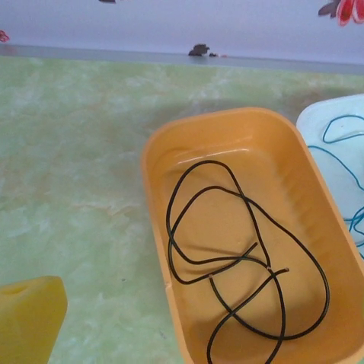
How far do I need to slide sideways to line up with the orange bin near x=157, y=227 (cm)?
left 4.8 cm
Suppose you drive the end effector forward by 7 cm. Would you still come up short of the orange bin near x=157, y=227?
yes
